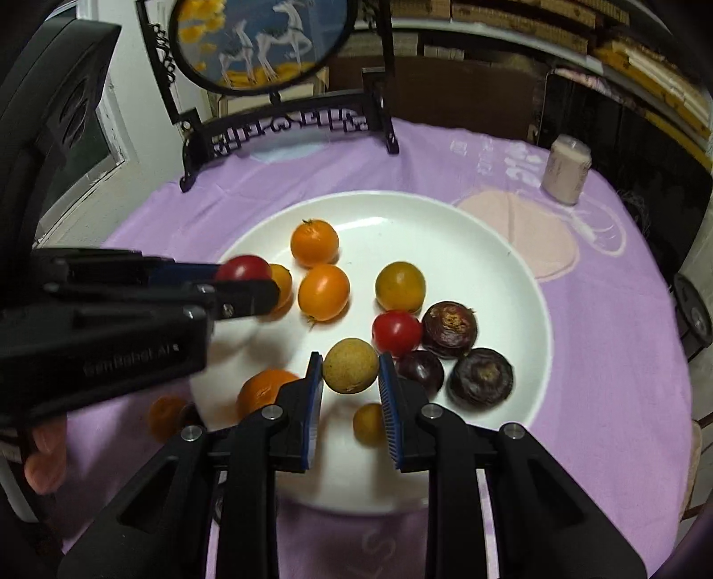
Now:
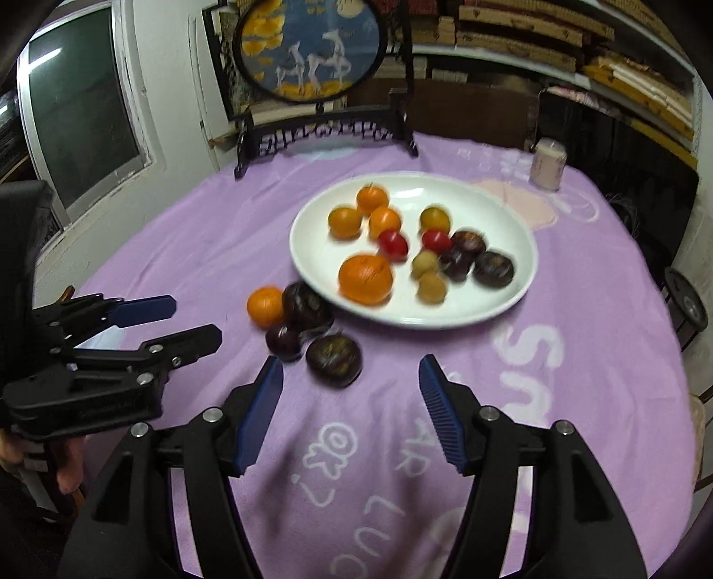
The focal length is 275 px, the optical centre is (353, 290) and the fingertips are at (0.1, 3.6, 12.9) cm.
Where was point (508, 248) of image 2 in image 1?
[512, 330]
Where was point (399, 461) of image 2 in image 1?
out of view
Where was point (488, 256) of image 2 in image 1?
[476, 363]
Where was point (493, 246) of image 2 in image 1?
[486, 336]
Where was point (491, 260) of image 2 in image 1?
[479, 373]
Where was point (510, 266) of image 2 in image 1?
[507, 381]
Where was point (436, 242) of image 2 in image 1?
[396, 335]
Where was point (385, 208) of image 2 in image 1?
[326, 266]
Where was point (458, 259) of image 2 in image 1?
[429, 370]
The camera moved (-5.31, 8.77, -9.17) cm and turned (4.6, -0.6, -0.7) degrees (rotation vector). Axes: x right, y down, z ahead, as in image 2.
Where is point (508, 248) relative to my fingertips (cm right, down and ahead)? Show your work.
In image 1: (512, 330)
Lens distortion: too large to triangulate
Estimated depth ≈ 26.0 cm
Right of the camera ≈ 16.8 cm
Down from the camera ≈ -4.5 cm
Offset = (right, down, depth) - fingertips = (16.8, -4.5, 26.0) - (0.1, 3.6, 12.9) = (16.7, -8.1, 13.1) cm
Would closing now pinch that exact spot? no
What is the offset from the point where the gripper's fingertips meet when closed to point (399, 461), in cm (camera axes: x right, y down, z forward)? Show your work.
In image 1: out of view, so can't triangulate
Estimated depth ≈ 14.9 cm
Right of the camera ≈ 3.0 cm
Down from the camera ≈ 10.9 cm
Offset = (right, down, depth) - fingertips = (3.0, 10.9, 14.9) - (0.1, 3.6, 12.9) = (2.9, 7.3, 2.0) cm
Would closing now pinch that exact spot? no
